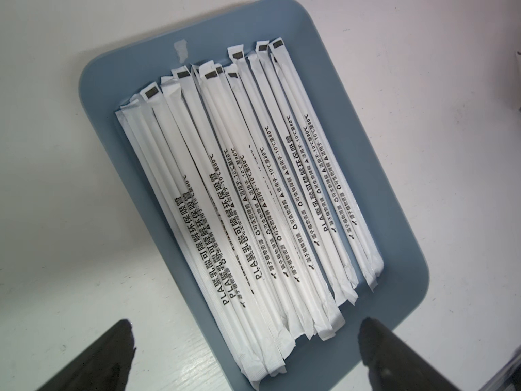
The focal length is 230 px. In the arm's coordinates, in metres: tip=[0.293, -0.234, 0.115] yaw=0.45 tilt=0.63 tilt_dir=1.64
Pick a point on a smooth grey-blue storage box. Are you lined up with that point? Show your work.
Smooth grey-blue storage box: pixel (120, 71)
Going straight down, the gripper lands at: (222, 280)
Offset right in the picture: about -0.077 m
Offset up in the picture: about 0.145 m
Picture right, in the arm's axes = (cos(yaw), sin(yaw)) = (cos(0.45), sin(0.45)) = (0.900, 0.435)
Picture up, in the arm's axes = (-sin(yaw), cos(yaw)) = (-0.435, 0.900)
Move = offset right * picture right + offset up * picture up = -0.077 * (0.900, 0.435) + 0.145 * (-0.435, 0.900) = (-0.132, 0.097) m
Goal = tip + move = (0.293, -0.234) + (-0.132, 0.097) = (0.161, -0.137) m
Length of the move = sqrt((-0.132)^2 + 0.097^2) = 0.164 m
Lined up (within 0.02 m)? 0.164 >= 0.02, so no
